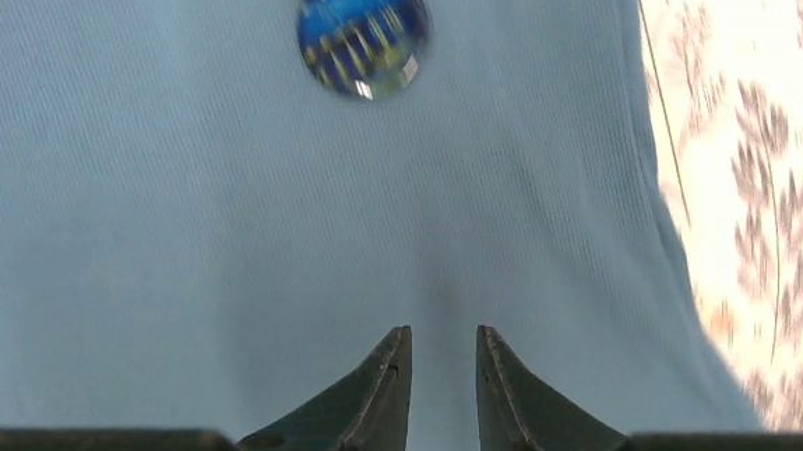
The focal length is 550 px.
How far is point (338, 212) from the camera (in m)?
0.20
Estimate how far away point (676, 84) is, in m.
0.20
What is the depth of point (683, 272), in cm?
21.6
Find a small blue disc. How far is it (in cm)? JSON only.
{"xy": [365, 31], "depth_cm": 18.2}
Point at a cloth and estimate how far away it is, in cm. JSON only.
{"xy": [221, 226], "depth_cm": 19.2}
